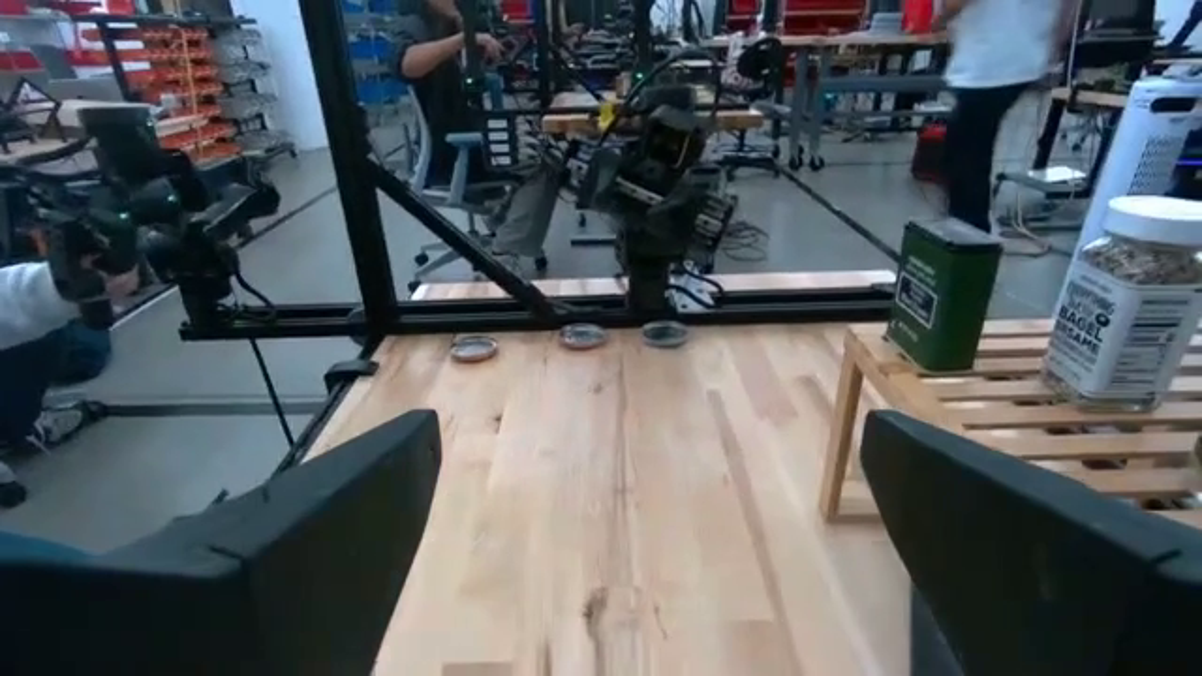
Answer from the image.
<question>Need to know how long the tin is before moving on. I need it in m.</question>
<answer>0.090 metres</answer>
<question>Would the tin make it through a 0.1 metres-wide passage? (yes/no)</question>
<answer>yes</answer>
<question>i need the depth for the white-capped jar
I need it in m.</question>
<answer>0.292 metres</answer>
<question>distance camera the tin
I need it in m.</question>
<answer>0.347 metres</answer>
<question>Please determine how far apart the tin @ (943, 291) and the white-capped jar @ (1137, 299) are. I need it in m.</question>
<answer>0.084 metres</answer>
